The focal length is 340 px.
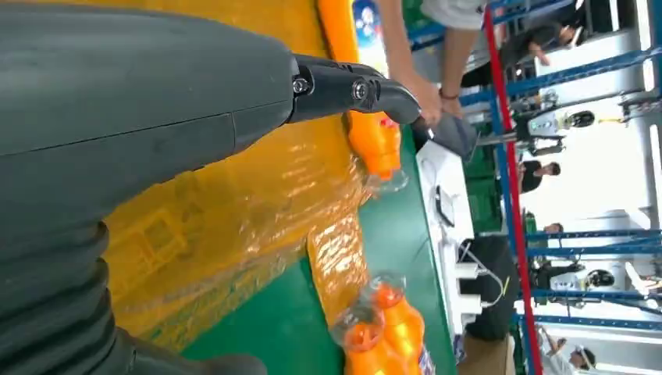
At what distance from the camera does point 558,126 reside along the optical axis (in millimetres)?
3551

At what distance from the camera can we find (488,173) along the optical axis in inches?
94.50

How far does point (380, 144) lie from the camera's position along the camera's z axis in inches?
17.67

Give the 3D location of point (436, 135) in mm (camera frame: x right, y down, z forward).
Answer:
(225, -121, 752)

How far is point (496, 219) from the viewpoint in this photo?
7.757 feet

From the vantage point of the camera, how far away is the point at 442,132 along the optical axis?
76.9 centimetres

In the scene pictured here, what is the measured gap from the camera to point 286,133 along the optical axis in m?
0.37

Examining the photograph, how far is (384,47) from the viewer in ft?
1.48

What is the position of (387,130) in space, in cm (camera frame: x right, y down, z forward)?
(6.8, -8.0, 45.1)

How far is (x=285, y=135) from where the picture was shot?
1.196ft

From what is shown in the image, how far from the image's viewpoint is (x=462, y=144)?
787 mm
